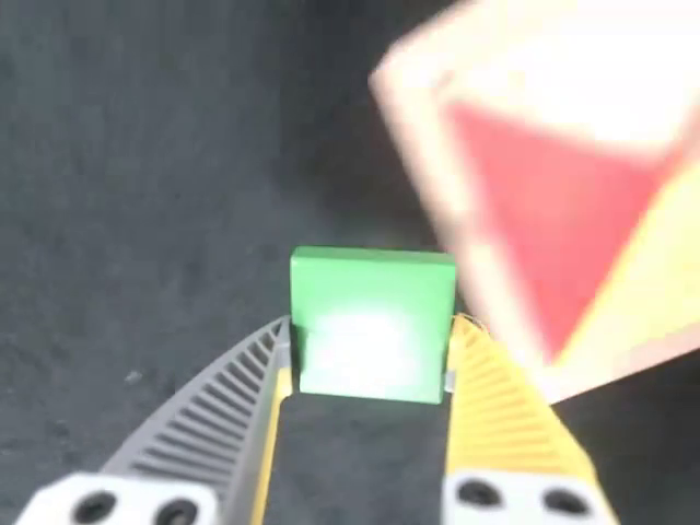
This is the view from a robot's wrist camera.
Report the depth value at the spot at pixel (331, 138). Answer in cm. 14.2 centimeters
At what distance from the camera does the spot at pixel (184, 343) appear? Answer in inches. 6.8 inches
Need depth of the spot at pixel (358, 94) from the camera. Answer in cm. 13.6 centimeters
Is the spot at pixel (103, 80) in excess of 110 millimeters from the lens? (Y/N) Y
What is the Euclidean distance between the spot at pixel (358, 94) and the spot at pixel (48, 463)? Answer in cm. 18.4 centimeters
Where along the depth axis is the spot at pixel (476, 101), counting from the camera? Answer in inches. 5.3 inches
